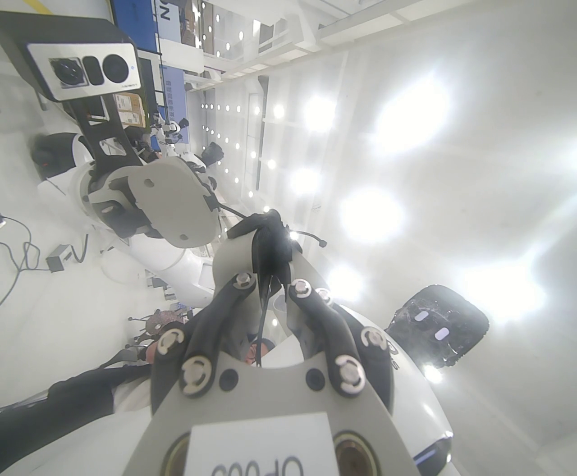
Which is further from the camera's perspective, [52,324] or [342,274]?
[342,274]

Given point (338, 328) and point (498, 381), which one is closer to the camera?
point (338, 328)

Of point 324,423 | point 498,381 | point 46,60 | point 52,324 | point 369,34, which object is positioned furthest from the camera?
point 369,34

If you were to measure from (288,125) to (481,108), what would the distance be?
11.567 feet

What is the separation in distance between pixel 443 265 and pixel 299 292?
160.39 inches

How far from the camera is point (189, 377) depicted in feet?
0.20

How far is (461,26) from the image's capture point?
279.0cm

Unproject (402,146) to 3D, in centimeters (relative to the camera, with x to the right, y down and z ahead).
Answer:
(210.0, -150.1, 336.9)

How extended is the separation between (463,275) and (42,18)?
4.18 metres

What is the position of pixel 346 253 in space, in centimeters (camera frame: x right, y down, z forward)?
(150.3, 36.3, 434.4)

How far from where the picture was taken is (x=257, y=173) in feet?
19.93

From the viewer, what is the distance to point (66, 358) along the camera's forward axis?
1556mm

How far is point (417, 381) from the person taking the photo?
1.137 ft

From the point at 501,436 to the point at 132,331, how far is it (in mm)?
5443

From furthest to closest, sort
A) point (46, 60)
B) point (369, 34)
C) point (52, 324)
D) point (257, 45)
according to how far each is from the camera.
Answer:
point (257, 45) → point (369, 34) → point (52, 324) → point (46, 60)

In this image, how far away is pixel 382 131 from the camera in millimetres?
3562

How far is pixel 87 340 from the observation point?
1887 millimetres

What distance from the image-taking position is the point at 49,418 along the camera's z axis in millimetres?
640

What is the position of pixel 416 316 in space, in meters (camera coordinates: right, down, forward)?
(0.361, 0.208, 0.523)

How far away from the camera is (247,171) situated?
6440 millimetres

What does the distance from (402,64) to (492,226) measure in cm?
288.7

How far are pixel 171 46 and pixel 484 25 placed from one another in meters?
5.71

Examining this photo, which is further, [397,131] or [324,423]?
[397,131]
